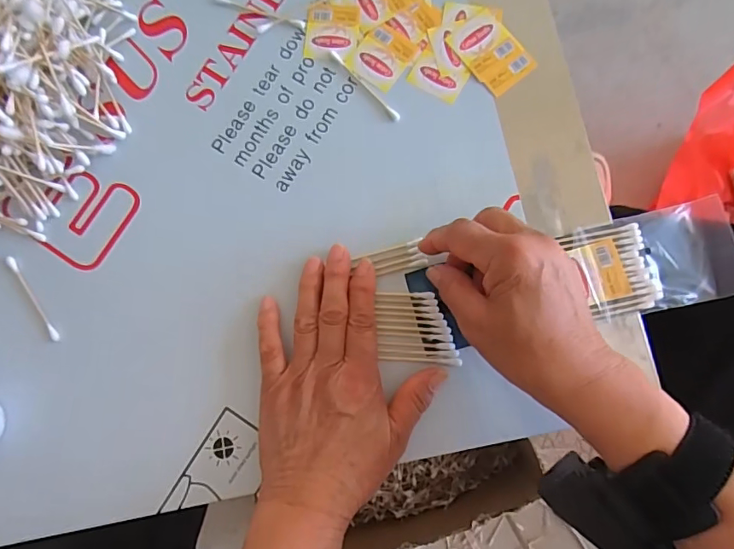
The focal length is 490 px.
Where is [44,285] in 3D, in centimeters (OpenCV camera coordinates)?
(-23.2, 0.8, 34.9)

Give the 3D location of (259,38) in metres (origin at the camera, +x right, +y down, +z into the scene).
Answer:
(-0.081, -0.178, 0.366)

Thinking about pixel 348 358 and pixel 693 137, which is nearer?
pixel 348 358

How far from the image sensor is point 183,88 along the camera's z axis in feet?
1.205

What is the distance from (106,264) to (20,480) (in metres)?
0.159

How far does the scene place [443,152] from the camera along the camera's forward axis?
350 mm

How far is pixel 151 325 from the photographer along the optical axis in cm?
35.1

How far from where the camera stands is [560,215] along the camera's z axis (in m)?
0.337

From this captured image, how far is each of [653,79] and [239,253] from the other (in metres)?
0.791

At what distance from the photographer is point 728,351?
31.0 centimetres

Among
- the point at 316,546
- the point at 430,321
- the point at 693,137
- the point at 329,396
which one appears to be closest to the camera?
the point at 316,546

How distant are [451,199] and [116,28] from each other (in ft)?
0.926

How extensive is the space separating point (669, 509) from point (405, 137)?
267mm

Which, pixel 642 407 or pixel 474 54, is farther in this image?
pixel 474 54

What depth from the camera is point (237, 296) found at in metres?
0.347

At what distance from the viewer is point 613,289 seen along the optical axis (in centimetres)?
32.2

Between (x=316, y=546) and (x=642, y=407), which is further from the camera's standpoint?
(x=316, y=546)

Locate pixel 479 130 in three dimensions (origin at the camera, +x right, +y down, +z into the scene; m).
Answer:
(0.081, -0.104, 0.350)

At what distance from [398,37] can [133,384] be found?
31.8cm

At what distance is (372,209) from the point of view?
34.8 centimetres

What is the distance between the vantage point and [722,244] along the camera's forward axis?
0.318 meters

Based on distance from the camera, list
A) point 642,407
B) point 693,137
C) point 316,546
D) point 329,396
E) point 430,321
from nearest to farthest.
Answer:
point 642,407 → point 316,546 → point 329,396 → point 430,321 → point 693,137

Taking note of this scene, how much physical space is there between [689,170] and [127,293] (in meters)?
0.709
